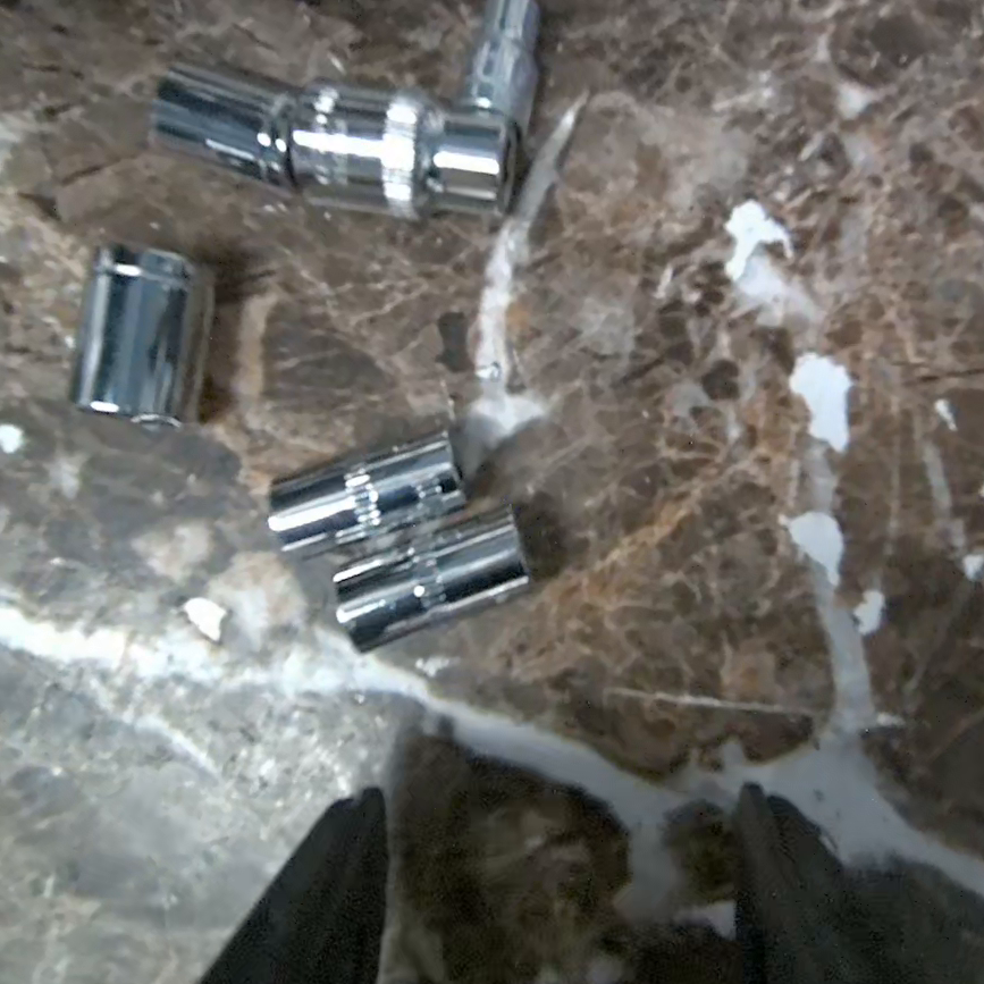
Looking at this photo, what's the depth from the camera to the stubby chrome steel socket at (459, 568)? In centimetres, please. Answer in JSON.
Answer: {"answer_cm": 10.0}
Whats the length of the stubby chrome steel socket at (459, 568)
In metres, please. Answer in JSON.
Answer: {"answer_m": 0.025}
